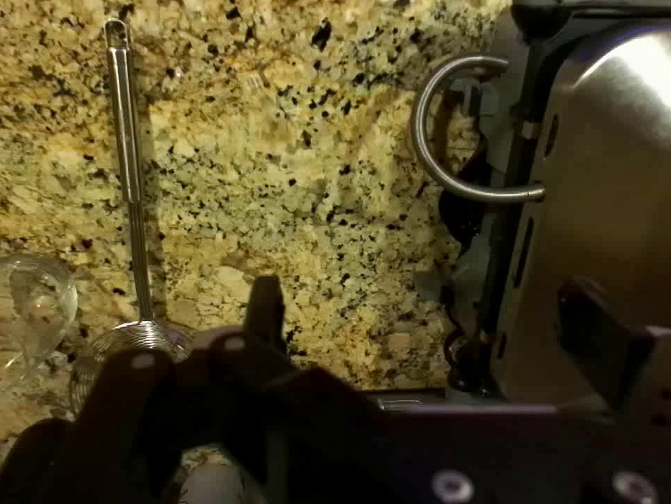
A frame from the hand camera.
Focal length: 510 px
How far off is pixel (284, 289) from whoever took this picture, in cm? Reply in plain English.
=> 49.4 centimeters from the camera.
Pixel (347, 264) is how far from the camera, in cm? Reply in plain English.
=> I'd estimate 48.6 centimeters.
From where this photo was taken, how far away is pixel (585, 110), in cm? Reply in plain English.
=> 28.6 centimeters, roughly.
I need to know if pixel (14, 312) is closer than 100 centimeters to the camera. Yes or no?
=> Yes.
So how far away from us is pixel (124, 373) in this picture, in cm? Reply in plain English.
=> 10.3 centimeters or so.
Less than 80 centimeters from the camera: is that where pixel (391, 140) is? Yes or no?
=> Yes.
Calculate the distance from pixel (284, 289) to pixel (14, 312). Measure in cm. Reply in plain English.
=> Straight line: 25.5 centimeters.
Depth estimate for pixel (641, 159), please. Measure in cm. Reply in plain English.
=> 28.8 centimeters.
